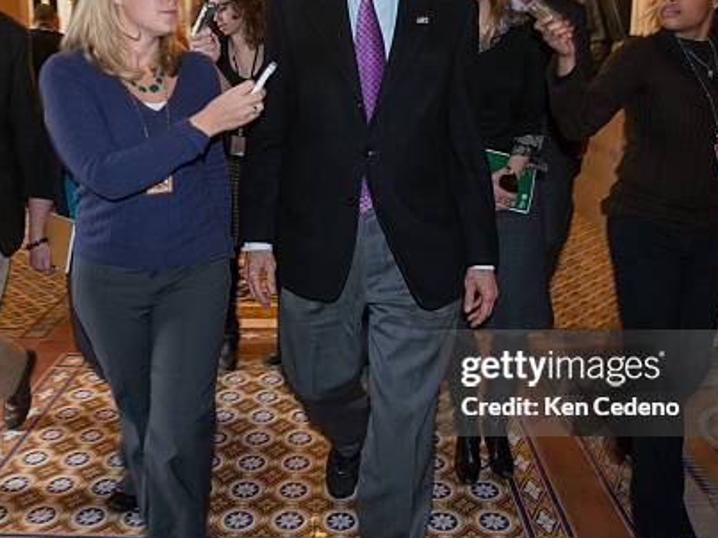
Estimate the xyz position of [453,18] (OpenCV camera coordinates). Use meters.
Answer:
(0.23, -0.61, 2.29)

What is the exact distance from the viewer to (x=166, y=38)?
7.53 feet

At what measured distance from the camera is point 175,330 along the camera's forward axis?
223 cm

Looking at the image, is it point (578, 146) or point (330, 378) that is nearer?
point (330, 378)

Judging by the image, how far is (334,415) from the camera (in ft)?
8.87

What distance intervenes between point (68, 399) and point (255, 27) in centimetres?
183

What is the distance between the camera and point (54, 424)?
382 centimetres

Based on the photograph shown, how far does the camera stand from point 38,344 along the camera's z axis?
495cm

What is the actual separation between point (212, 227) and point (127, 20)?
53 centimetres

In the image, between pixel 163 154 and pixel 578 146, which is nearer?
pixel 163 154

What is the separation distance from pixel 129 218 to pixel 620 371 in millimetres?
2386

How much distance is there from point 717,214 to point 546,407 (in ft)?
4.98

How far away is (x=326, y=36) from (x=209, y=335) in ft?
2.56

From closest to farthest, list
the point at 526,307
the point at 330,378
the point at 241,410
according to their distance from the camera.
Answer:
1. the point at 330,378
2. the point at 526,307
3. the point at 241,410

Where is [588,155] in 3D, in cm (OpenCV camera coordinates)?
(218, -108, 892)

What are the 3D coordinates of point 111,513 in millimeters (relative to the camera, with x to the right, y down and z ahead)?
(-811, 801, 3068)

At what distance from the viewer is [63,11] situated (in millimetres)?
12298

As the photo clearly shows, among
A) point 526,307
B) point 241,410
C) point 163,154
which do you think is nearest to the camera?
point 163,154

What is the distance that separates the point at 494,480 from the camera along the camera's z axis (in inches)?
132

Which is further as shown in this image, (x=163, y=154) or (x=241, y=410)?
(x=241, y=410)

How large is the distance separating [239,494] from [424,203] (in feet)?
4.67

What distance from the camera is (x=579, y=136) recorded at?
2.70 meters

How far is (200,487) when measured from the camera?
2313mm
